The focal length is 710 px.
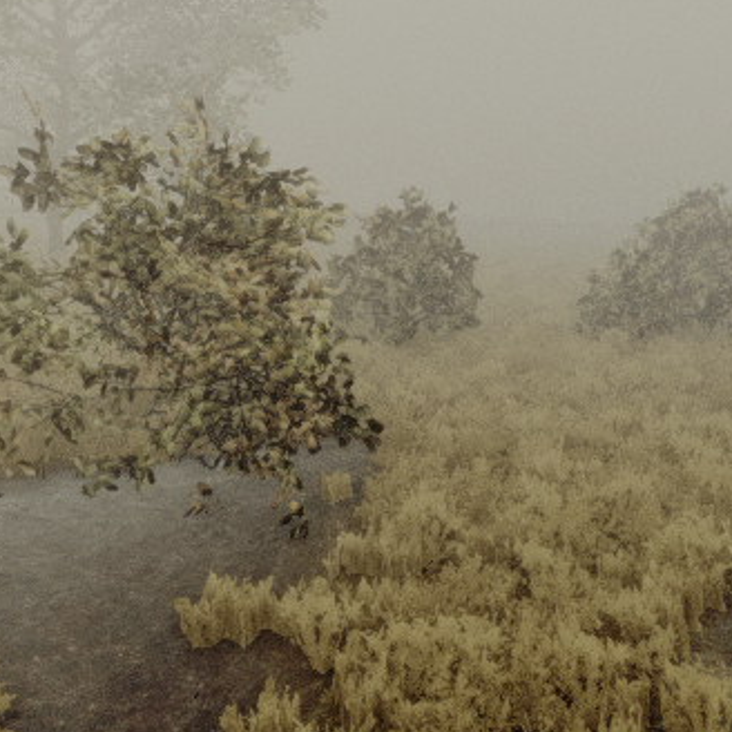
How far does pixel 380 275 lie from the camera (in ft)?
40.9

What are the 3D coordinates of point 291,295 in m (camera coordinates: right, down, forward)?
(-0.64, -0.68, 6.80)

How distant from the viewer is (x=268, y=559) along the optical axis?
21.9 ft

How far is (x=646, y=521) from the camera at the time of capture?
5939mm

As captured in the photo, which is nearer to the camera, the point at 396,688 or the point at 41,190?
the point at 396,688

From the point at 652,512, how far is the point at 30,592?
16.9ft

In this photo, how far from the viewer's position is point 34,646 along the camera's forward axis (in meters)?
5.64

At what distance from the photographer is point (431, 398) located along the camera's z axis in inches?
401

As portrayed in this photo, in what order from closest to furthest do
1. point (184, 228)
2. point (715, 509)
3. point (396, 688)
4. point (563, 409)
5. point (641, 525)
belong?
point (396, 688) → point (641, 525) → point (184, 228) → point (715, 509) → point (563, 409)

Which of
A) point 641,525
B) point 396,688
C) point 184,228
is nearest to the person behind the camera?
point 396,688

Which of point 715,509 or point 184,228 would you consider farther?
point 715,509

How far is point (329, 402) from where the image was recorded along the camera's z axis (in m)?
6.66

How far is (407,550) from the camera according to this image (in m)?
6.18

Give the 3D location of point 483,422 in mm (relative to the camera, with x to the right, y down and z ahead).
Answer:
(1531, 697, 9044)

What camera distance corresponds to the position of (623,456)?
333 inches

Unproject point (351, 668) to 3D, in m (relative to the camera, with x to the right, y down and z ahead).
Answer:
(-0.04, 1.93, 4.95)

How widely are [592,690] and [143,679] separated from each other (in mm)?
2904

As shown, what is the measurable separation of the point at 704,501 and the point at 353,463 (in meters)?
3.98

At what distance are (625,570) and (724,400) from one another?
20.0ft

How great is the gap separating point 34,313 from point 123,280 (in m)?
0.84

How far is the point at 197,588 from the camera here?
6.28m

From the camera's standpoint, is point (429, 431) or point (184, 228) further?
point (429, 431)
